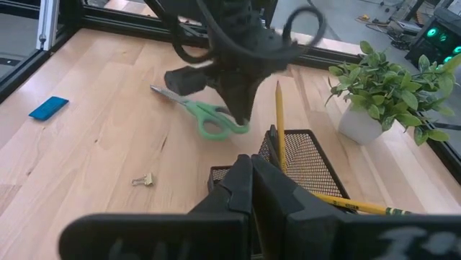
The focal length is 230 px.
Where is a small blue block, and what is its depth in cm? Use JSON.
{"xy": [55, 103], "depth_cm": 33.2}
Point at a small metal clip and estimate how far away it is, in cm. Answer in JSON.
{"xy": [145, 180], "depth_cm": 28.1}
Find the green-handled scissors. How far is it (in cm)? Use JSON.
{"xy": [207, 112], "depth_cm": 37.7}
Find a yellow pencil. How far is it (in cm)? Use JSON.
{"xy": [344, 204], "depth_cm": 18.8}
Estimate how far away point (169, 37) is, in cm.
51.3
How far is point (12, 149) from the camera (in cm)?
27.7
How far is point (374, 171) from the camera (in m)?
0.36
